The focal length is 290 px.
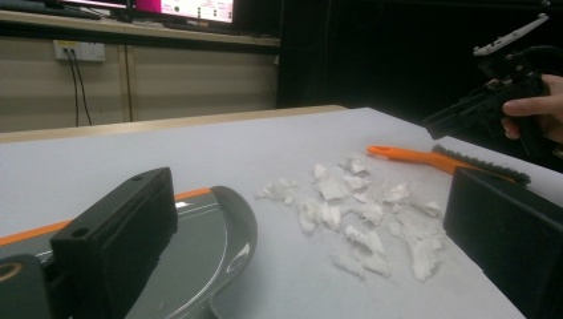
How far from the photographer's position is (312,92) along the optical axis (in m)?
1.609

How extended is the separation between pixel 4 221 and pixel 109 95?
1279 mm

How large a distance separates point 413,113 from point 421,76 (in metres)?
0.143

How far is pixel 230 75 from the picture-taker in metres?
1.652

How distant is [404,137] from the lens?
22.86 inches

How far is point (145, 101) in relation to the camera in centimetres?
143.8

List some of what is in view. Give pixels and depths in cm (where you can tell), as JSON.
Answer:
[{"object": "dark bristle strip", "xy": [482, 162]}, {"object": "orange lip", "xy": [195, 193], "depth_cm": 29.2}]

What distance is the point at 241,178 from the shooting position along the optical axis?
341 mm

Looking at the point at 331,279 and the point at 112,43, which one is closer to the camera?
the point at 331,279

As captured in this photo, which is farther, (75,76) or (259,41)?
(259,41)

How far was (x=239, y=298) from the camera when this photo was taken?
19.5 centimetres

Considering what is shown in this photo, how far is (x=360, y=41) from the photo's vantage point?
52.83 inches

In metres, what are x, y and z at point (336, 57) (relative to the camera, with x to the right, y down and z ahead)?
(0.285, -0.530, 1.496)

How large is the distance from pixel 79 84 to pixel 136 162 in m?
1.165

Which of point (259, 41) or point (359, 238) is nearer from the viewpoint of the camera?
point (359, 238)

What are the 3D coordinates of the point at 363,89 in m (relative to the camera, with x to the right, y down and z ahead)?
(0.385, -0.331, 1.362)

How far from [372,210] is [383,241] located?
0.154ft

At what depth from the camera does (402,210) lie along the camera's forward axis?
12.69 inches
